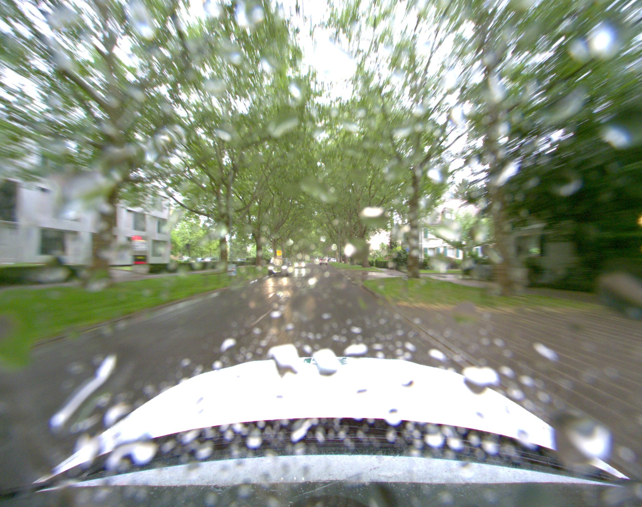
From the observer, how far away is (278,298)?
983cm

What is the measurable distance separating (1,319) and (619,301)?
16.8m

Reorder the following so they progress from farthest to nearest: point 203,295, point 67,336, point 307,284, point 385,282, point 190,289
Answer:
point 307,284 > point 385,282 > point 190,289 > point 203,295 > point 67,336

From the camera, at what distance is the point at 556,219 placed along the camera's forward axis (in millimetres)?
12699

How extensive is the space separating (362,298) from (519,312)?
460 cm

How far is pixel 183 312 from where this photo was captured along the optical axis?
7.47 m

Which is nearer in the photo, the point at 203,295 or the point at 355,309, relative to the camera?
the point at 355,309

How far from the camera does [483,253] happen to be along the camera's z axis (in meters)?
40.2

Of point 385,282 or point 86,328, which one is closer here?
point 86,328

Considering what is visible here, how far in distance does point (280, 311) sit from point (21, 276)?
14.2 m

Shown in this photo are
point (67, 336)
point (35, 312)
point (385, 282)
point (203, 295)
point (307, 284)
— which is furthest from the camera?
point (307, 284)

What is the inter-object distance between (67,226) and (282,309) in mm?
29446

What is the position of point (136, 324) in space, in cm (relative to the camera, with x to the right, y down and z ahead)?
(-435, 166, 624)

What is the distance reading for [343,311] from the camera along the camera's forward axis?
24.5ft

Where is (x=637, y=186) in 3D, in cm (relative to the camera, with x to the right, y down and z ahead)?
(1173, -245, 979)

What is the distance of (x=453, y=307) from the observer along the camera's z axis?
7690 millimetres

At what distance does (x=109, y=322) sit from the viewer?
21.2ft

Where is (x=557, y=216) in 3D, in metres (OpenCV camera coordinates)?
(11.02, -1.68, 12.32)

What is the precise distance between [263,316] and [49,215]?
2908 cm

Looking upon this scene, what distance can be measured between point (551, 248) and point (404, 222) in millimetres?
16568

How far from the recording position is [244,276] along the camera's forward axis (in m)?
20.6

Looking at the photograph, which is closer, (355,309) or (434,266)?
(355,309)

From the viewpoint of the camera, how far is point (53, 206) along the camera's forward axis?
24.2 meters
